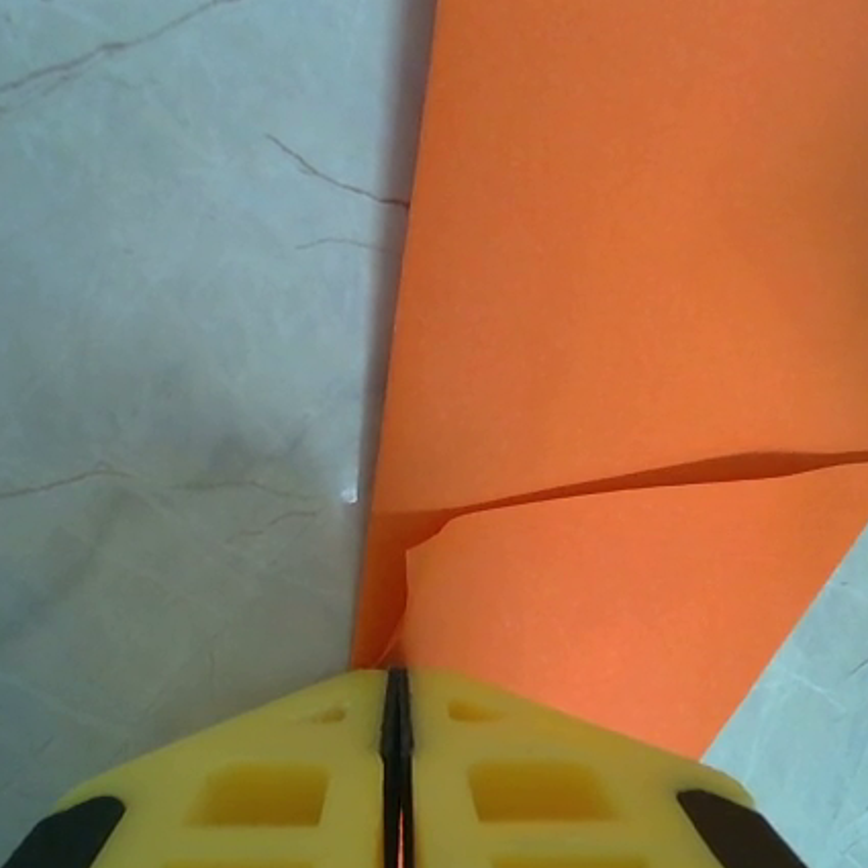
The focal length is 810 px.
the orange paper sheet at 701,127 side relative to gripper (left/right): Right.
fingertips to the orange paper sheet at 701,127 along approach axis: 0.032m.
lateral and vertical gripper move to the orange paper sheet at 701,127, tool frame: Right by 0.037m and up by 0.061m.
